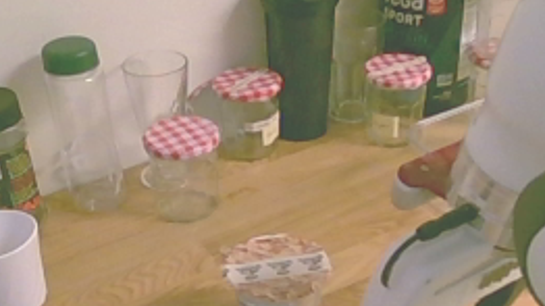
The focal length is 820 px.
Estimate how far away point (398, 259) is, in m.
0.508
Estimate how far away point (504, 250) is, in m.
0.539
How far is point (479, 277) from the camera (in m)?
0.564
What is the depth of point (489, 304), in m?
0.666
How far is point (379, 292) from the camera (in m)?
0.540
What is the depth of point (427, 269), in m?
0.512
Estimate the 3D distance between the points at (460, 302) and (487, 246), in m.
0.057
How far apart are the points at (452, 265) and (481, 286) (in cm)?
6.5
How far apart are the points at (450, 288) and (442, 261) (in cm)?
4.1
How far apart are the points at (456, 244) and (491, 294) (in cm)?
15.4
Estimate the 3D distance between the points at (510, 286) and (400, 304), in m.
0.152
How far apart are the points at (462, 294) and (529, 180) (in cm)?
11.3
